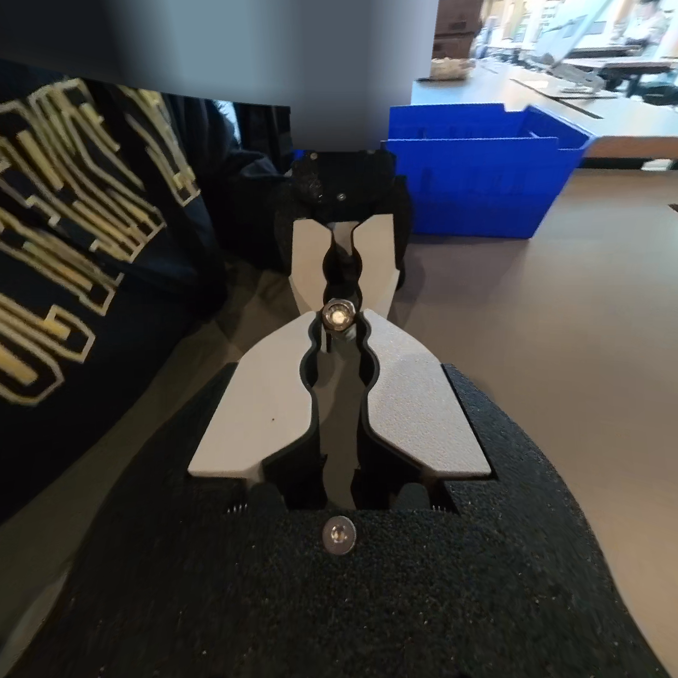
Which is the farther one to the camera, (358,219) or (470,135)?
(470,135)

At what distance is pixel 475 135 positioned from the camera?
1.370 ft

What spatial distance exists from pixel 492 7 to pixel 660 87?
3.091 m

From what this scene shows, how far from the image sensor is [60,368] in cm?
14.5

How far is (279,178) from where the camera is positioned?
0.298 metres

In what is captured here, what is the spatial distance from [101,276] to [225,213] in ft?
0.572

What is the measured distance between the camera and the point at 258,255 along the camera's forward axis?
31.8 centimetres

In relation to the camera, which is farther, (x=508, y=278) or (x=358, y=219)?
(x=508, y=278)

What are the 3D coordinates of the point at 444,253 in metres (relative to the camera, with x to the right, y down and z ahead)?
(0.120, -0.098, 0.325)

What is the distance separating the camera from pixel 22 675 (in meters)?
0.038

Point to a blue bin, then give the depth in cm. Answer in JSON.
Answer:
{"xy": [477, 183], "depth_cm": 29.3}

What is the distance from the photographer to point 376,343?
10.2 cm

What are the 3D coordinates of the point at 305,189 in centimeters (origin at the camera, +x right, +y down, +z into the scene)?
(-2.3, -10.3, 19.6)

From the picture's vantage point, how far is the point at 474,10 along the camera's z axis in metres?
1.337

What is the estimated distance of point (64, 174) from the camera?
154 mm

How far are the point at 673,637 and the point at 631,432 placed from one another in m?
0.095

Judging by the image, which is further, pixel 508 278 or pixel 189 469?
pixel 508 278

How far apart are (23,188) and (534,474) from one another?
23.3cm
